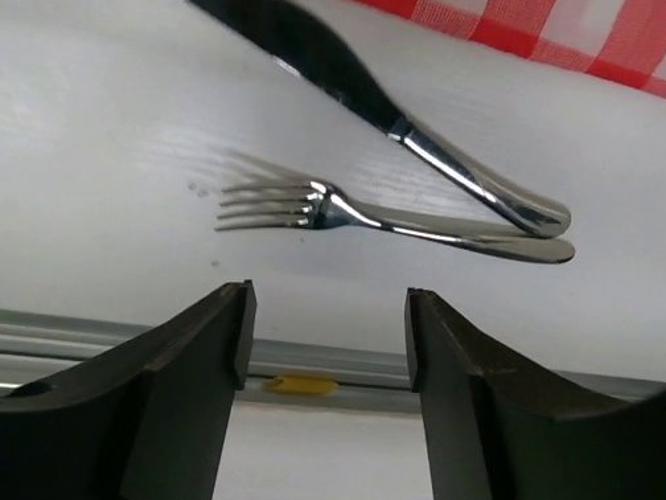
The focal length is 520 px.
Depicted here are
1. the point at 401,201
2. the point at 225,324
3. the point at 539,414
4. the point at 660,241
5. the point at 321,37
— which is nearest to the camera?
the point at 539,414

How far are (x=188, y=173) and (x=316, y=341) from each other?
0.121 m

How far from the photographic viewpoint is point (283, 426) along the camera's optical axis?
31.9 cm

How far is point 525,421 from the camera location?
0.056m

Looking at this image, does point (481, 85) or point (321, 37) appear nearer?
point (321, 37)

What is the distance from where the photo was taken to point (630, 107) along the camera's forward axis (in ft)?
0.781

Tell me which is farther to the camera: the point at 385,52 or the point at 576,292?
the point at 576,292

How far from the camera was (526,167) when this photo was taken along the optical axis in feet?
0.817

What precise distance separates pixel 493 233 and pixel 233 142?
0.139 m

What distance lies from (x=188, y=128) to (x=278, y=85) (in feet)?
0.136

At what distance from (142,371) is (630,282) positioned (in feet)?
0.990

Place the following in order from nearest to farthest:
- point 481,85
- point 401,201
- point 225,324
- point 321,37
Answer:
point 225,324 < point 321,37 < point 481,85 < point 401,201

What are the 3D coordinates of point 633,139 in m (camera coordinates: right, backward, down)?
(0.148, -0.248, -0.054)

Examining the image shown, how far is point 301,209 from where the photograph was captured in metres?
0.244

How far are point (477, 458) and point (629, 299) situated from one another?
0.285m

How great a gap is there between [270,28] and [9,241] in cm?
14.9

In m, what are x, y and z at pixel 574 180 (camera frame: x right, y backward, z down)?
(0.122, -0.257, -0.035)

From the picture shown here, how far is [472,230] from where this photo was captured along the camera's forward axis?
264mm

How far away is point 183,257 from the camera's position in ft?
0.823

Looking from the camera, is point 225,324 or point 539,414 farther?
point 225,324

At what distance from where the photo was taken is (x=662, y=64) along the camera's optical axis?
0.216m

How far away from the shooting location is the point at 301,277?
0.267m

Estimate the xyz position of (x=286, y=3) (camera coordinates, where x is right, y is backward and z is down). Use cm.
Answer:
(-1.8, -19.1, -9.2)
